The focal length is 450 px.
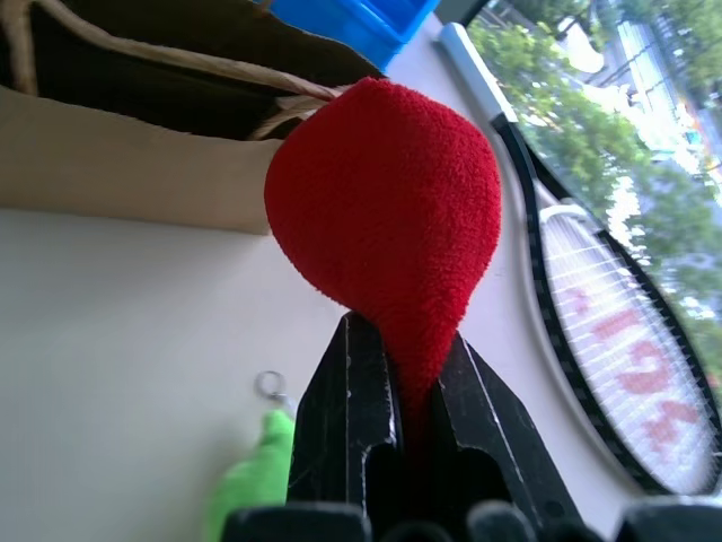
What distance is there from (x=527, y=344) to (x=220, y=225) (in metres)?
0.278

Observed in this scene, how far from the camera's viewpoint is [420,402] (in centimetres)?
6.7

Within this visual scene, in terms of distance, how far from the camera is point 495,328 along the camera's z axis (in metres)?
0.380

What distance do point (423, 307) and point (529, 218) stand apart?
43.7cm

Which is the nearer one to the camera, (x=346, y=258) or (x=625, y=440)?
(x=346, y=258)

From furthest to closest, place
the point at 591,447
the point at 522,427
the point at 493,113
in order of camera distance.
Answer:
the point at 493,113
the point at 591,447
the point at 522,427

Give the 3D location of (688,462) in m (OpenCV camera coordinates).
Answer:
(0.305, 0.178, 0.404)

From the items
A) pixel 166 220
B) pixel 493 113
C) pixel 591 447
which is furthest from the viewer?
pixel 493 113

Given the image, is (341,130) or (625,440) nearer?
(341,130)

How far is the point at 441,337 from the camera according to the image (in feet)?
0.230

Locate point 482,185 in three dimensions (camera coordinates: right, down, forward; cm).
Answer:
(2.2, -1.5, 7.9)

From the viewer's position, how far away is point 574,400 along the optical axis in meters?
0.381

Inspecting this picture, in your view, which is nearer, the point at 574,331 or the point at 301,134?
the point at 301,134

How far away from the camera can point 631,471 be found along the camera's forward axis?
0.376 m

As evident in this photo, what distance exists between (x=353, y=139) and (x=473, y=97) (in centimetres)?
52.4

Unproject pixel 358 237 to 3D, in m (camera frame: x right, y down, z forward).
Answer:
(0.000, -0.006, 0.081)

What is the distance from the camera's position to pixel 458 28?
1.945ft

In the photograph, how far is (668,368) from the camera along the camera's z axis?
1.513ft

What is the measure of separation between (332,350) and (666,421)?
473 millimetres

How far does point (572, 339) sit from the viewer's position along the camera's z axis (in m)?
0.402

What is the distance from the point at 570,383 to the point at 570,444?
4.9 cm

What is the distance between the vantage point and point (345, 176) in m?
0.083

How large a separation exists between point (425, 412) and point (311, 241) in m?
0.040
